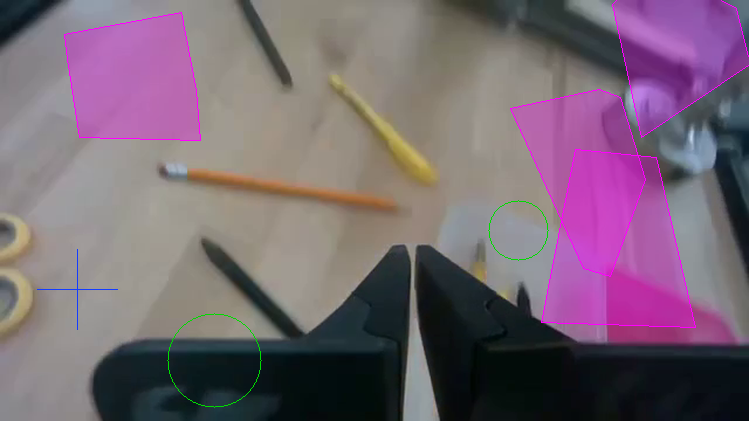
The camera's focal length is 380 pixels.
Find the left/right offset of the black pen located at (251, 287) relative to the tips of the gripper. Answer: 8.9cm left
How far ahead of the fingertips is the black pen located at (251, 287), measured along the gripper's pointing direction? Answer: about 11.3cm
